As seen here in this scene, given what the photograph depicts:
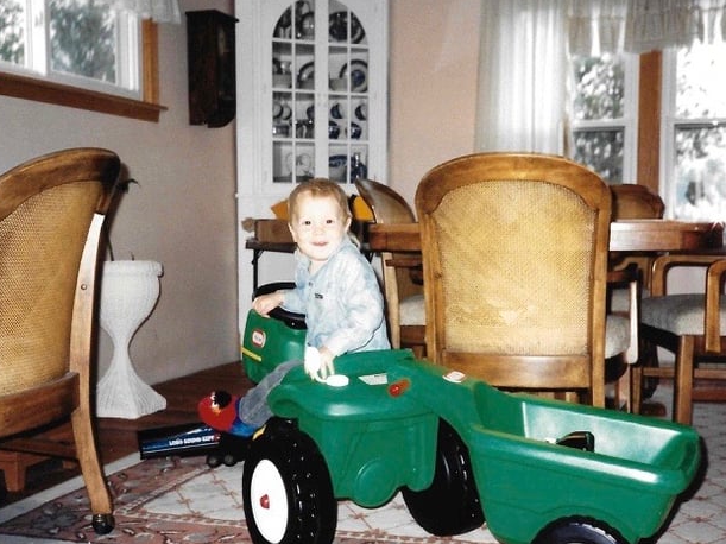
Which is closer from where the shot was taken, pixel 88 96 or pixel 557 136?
pixel 88 96

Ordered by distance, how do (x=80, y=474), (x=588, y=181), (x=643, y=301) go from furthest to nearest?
(x=643, y=301) → (x=80, y=474) → (x=588, y=181)

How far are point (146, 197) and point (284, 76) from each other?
140 centimetres

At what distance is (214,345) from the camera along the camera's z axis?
484 cm

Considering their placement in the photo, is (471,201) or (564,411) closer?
(564,411)

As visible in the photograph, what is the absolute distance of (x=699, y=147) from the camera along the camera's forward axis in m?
4.86

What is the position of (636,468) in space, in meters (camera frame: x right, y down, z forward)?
(0.46, 0.33, 1.33)

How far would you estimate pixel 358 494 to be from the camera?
1715 millimetres

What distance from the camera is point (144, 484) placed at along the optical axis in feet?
7.90

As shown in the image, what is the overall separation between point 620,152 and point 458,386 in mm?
3907

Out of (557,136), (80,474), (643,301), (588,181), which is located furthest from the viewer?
(557,136)

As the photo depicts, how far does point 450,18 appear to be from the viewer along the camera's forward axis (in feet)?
17.2

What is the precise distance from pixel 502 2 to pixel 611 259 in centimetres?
218

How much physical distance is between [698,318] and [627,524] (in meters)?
1.44

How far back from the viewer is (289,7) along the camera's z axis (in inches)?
195

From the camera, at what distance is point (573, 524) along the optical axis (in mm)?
1359

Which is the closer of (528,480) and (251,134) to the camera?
(528,480)

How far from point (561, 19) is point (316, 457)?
395 centimetres

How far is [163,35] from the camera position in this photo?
13.9 ft

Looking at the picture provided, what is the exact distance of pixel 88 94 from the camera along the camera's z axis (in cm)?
357

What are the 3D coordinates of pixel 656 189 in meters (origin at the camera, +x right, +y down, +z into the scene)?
(1.82, -0.51, 4.87)

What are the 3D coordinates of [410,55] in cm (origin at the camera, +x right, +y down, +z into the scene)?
(32, -146, 532)

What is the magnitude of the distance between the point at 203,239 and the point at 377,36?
1.78 m
